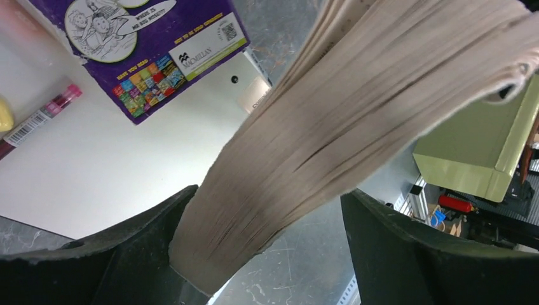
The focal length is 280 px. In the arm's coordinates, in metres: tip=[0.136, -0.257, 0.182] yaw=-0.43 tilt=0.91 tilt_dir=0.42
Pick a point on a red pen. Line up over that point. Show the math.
Red pen: at (17, 136)
Where the gripper would land: (165, 142)
Gap right in the image ~ -0.104 m
Gap up in the image ~ 0.020 m
Image right, in the arm's axes = (cos(yaw), sin(yaw)) = (cos(-0.43), sin(-0.43)) = (0.909, -0.417)
Image up, in the arm's axes = (-sin(yaw), cos(yaw)) = (0.417, 0.909)
Move = gap right * image right + gap up * image up = -0.104 * (0.909, -0.417) + 0.020 * (0.417, 0.909) = (-0.086, 0.062) m
New position = tip + move = (0.136, -0.257) + (-0.086, 0.062) = (0.050, -0.195) m
Length of the move = sqrt((-0.086)**2 + 0.062**2) = 0.106 m
Lined up before the move (within 0.02 m)? 0.106 >= 0.02, so no
